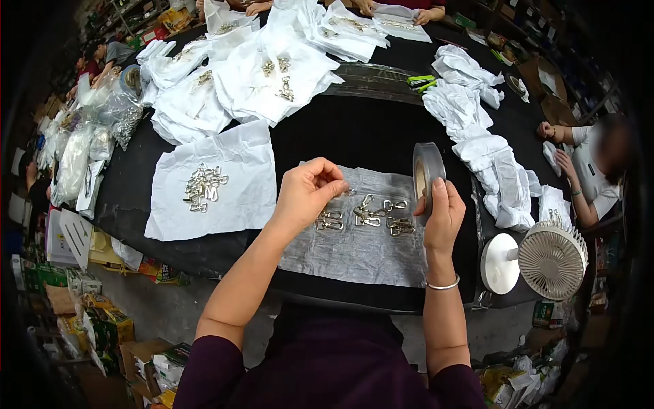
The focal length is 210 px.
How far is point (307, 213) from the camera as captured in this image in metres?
0.285

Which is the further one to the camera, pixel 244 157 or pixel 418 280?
pixel 244 157

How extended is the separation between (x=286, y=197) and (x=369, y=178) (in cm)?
18.5

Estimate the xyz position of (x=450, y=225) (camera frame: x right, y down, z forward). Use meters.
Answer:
(0.177, 0.030, 0.245)

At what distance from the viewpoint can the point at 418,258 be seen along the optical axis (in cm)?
35.5

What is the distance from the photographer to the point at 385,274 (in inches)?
13.66

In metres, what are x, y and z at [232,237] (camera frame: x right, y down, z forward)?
(-0.168, 0.064, 0.367)

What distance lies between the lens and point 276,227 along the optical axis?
0.924 feet

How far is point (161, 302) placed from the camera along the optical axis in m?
0.920

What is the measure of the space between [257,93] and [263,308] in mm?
1017

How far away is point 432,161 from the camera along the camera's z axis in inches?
10.70

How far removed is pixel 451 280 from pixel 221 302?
13.86 inches

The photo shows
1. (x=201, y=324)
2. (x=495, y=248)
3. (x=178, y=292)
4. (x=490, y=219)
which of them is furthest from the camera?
(x=178, y=292)

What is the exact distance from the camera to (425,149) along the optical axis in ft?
0.917

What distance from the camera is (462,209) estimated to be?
251mm

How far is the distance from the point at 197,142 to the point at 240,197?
0.662ft

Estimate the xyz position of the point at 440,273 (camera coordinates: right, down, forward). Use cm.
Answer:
(17.8, 10.4, 26.2)

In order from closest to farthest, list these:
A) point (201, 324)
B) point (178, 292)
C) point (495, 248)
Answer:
point (201, 324)
point (495, 248)
point (178, 292)

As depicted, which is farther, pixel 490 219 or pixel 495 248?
pixel 490 219

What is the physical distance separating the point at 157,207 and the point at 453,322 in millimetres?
658

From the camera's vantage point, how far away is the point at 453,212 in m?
0.247

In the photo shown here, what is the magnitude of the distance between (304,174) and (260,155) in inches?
7.10
